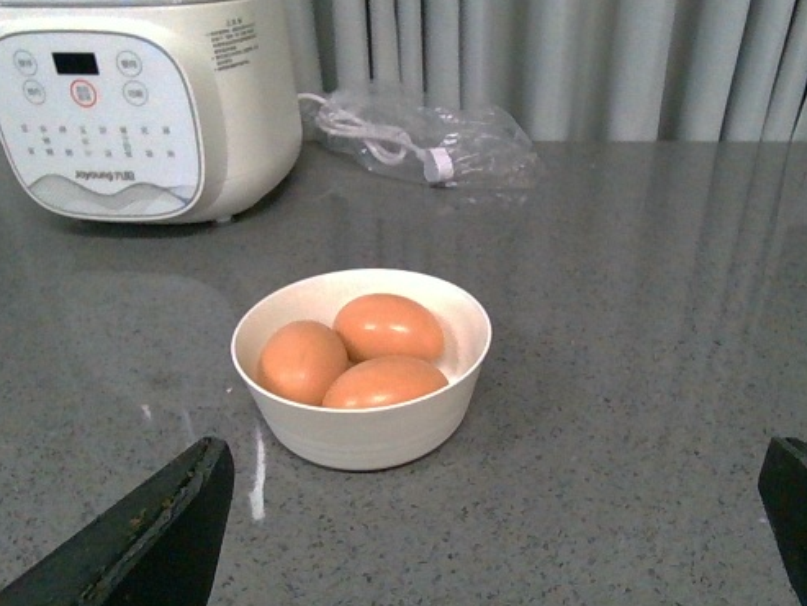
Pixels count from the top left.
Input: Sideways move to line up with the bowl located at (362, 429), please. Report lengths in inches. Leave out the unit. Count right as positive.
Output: -1.4
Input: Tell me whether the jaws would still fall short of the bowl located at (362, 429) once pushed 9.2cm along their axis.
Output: yep
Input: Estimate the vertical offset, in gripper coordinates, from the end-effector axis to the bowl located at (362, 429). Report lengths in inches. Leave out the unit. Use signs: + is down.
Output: 4.0
